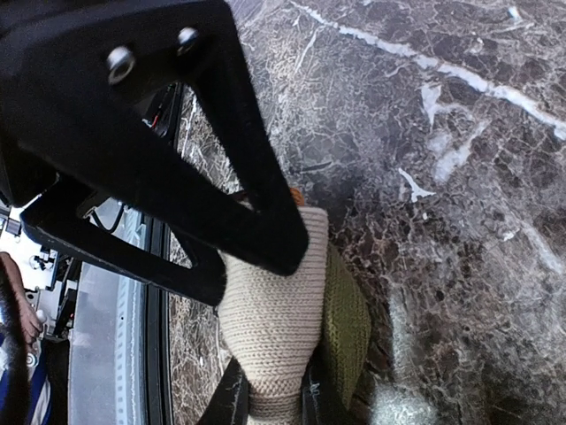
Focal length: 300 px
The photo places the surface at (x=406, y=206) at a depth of 9.6 cm.
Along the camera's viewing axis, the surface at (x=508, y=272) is 6.4 cm out.
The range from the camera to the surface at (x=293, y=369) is 7.4 cm.
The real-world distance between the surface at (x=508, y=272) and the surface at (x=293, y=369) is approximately 6.5 cm.
